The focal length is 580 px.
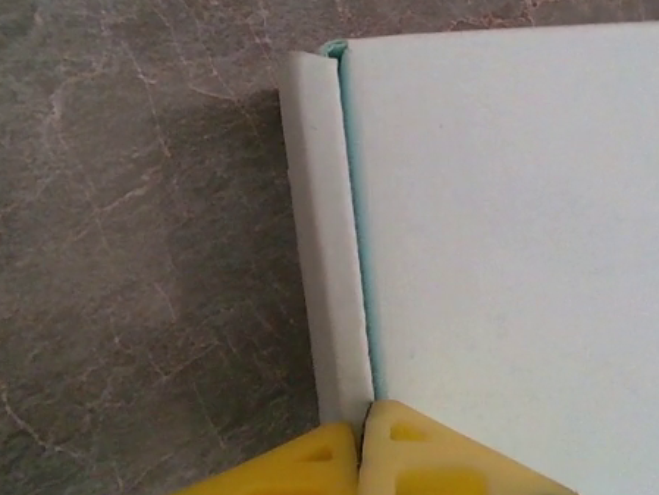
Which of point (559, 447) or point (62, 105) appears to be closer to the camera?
point (62, 105)

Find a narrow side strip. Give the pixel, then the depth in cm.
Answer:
(325,268), 11.5 cm

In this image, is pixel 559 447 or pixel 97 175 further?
pixel 559 447

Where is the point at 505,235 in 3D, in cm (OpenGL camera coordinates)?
(3.9, 0.3, -12.7)

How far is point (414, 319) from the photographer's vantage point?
12.2 cm

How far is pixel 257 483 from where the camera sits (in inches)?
2.85

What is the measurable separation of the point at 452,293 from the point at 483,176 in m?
0.026

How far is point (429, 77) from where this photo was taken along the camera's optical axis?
0.120 metres

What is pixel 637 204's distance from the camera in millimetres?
138

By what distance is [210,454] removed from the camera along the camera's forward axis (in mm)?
120

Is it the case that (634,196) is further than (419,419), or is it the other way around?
(634,196)

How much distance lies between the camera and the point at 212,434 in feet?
0.393

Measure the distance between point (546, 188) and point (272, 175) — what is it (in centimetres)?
6.2

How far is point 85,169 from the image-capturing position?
104 millimetres

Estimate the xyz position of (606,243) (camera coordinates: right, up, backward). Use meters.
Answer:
(0.066, 0.001, -0.135)

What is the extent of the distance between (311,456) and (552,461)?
0.080m

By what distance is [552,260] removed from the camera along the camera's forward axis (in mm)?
131

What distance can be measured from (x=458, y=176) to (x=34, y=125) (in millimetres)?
82
